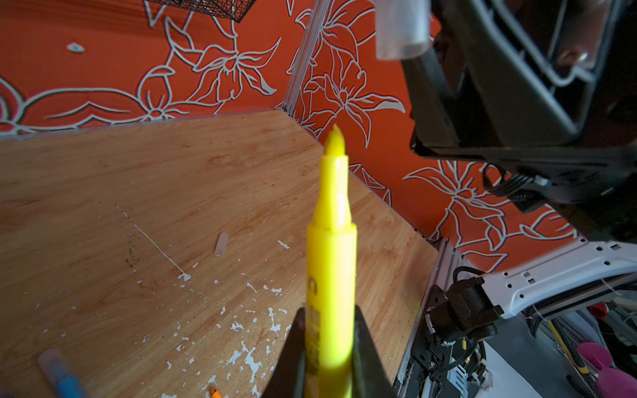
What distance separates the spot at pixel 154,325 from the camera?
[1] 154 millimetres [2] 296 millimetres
[2] 296 millimetres
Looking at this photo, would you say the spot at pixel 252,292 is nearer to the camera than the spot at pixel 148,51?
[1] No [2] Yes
[2] Yes
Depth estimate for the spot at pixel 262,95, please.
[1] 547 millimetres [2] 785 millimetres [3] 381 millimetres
[2] 785 millimetres
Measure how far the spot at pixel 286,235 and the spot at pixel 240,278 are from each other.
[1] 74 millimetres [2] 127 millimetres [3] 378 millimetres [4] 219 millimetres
[2] 127 millimetres
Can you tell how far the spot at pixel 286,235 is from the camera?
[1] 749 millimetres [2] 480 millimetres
[2] 480 millimetres
